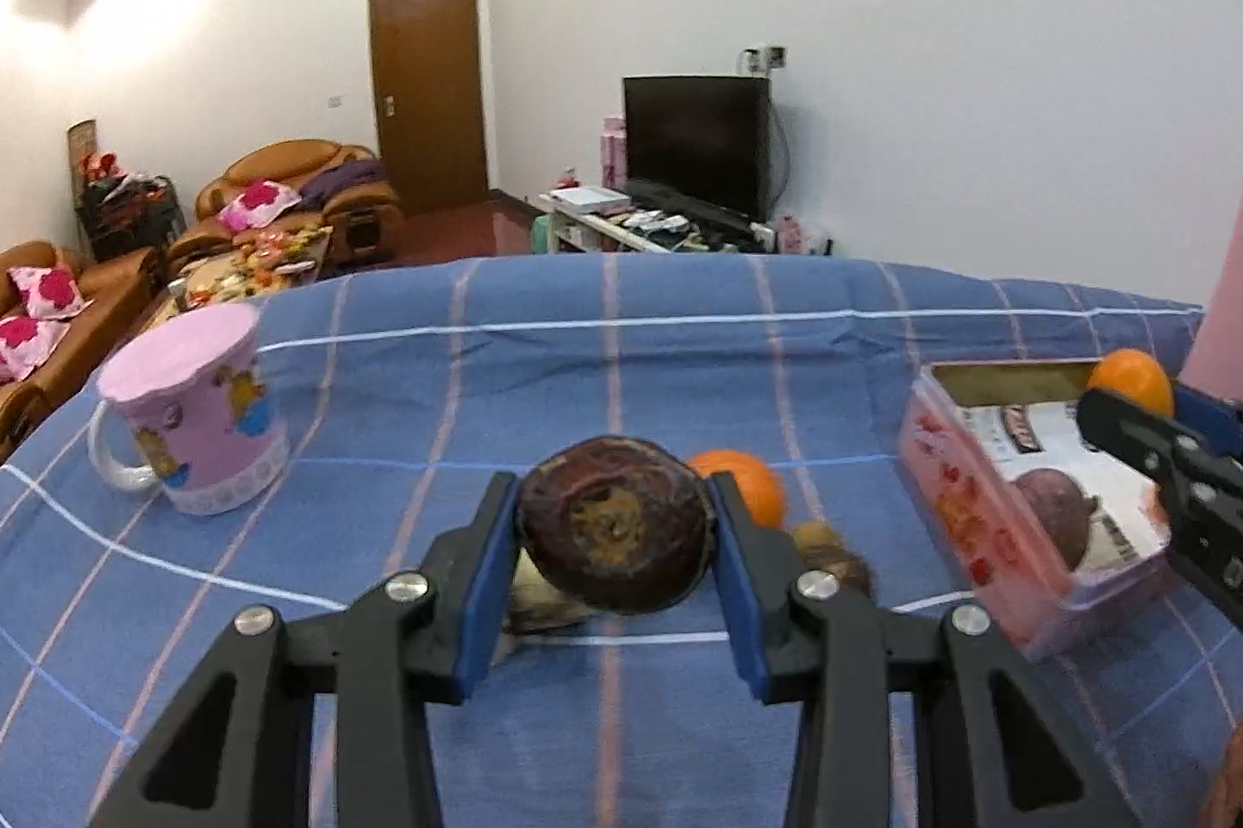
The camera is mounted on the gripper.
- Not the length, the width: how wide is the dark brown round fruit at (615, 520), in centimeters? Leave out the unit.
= 3.9
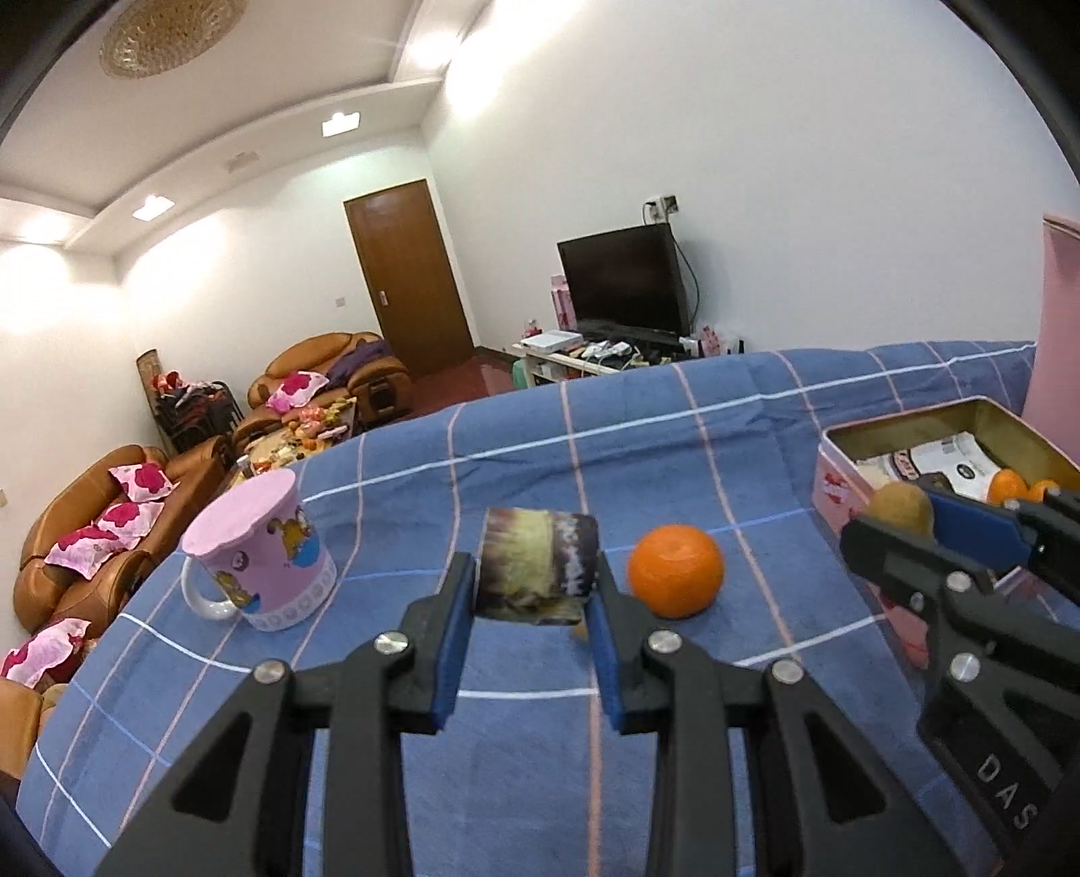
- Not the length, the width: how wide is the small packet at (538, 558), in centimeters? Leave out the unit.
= 2.9
